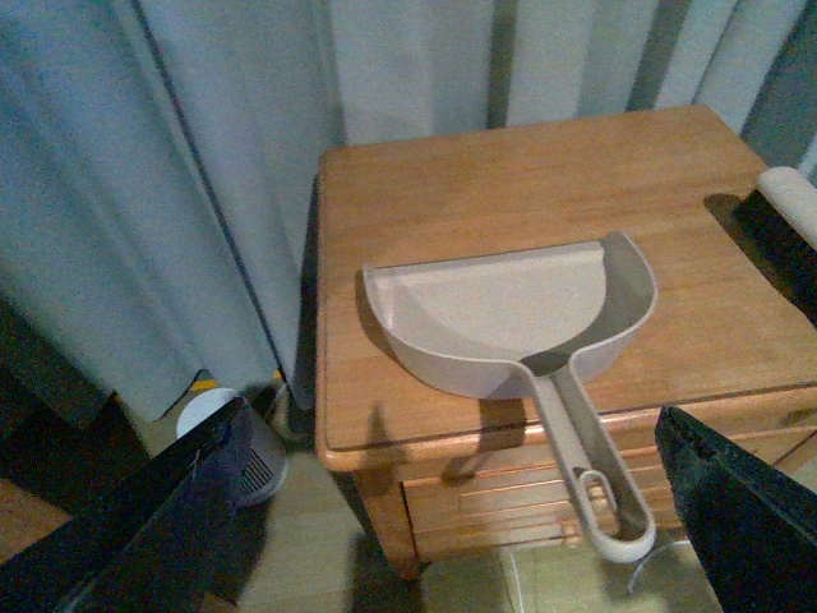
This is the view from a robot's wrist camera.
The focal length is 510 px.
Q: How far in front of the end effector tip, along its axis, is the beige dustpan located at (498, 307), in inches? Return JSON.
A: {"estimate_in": 11.9}
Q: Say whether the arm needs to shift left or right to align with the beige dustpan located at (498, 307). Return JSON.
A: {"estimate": "right"}
